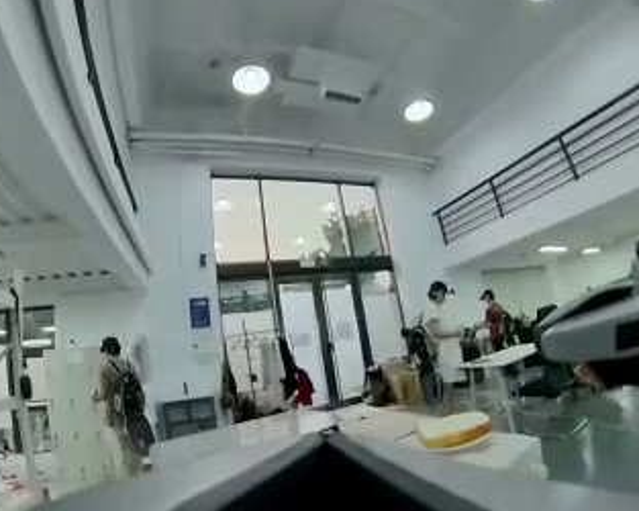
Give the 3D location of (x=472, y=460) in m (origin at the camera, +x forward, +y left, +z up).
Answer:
(0.389, -0.241, -0.317)

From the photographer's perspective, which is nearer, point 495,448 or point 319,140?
point 495,448

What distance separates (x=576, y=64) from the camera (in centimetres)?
380.5

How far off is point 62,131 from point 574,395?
17.193 feet

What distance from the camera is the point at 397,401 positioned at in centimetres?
461.9

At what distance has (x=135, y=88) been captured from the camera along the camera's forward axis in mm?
3701

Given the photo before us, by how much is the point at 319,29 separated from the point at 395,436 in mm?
5771

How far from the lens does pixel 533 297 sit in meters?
6.349

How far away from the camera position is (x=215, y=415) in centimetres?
377.3

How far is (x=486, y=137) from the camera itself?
5.598 m

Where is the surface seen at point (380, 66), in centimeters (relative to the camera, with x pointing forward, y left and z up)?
(502.2, -106.5, 337.3)

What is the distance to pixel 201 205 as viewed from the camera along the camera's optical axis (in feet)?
16.192

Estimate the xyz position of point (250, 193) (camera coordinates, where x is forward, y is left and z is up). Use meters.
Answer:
(5.639, 1.287, 1.169)

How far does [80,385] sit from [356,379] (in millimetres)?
4273

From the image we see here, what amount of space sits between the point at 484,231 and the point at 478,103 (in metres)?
2.760

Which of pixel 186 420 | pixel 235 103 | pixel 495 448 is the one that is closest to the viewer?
pixel 495 448

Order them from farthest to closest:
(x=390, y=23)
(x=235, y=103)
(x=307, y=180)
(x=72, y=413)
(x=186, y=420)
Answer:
(x=307, y=180), (x=235, y=103), (x=390, y=23), (x=186, y=420), (x=72, y=413)

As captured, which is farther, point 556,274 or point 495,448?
point 556,274

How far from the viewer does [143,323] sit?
155.89 inches

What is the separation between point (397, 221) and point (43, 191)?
19.212 feet

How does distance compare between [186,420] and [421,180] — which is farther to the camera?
[421,180]

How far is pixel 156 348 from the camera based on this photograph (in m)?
3.904

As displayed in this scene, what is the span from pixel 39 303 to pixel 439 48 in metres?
7.441
